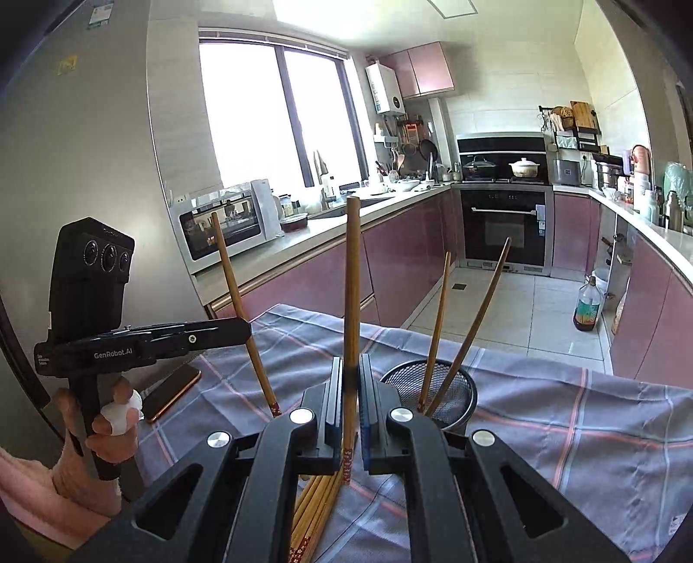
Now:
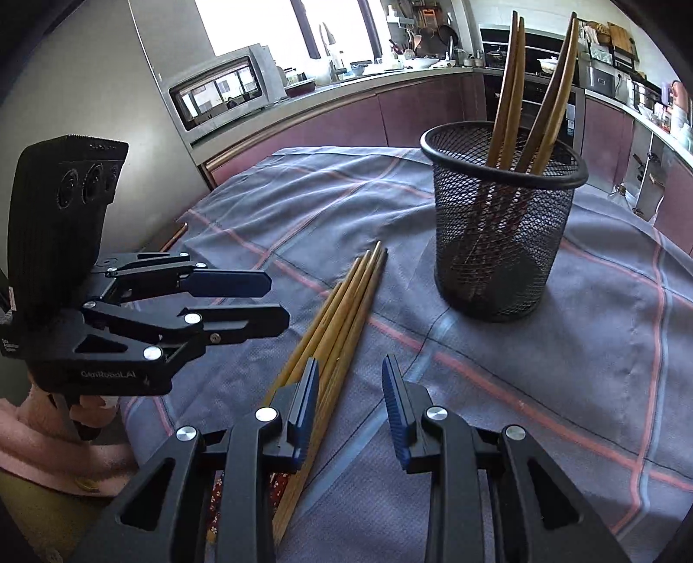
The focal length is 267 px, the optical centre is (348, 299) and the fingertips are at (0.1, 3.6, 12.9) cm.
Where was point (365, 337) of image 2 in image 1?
[341, 491]
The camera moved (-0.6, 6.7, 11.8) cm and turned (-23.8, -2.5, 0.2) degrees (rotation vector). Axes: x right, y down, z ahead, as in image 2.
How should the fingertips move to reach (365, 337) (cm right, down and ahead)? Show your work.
Match in image 1: (341, 491)
Lens distortion: too large to triangulate
Depth ≈ 16.5 cm
Right of the camera = (x - centre x) × depth / focal length = (365 - 348) × 16.5 / 267 = 1.1 cm
Down from the camera = (y - centre y) × depth / focal length = (337 - 299) × 16.5 / 267 = 2.3 cm
From the fingertips = (right, down, depth) - fingertips = (1.1, 2.3, 16.5) - (0.1, 3.6, 12.9) = (1.0, -1.3, 3.6) cm
Between the fingers? no
